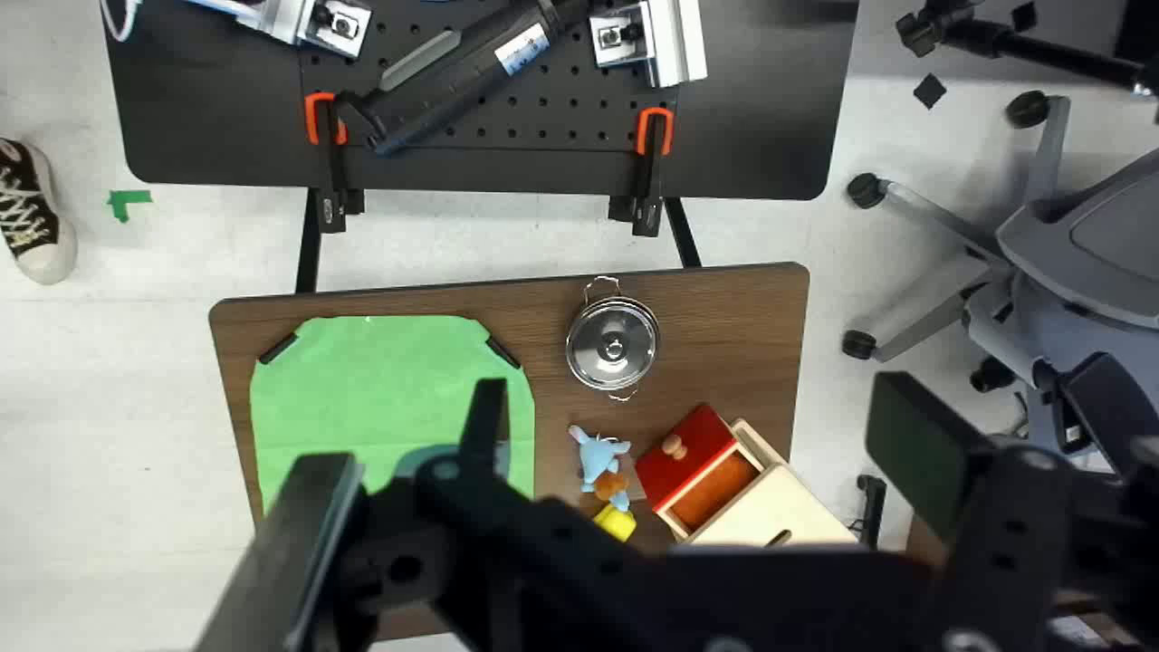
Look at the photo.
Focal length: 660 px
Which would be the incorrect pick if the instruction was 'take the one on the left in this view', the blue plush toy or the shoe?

the blue plush toy

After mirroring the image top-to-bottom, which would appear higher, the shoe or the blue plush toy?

the blue plush toy

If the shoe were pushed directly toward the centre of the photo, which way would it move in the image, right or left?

right

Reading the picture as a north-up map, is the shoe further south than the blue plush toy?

no

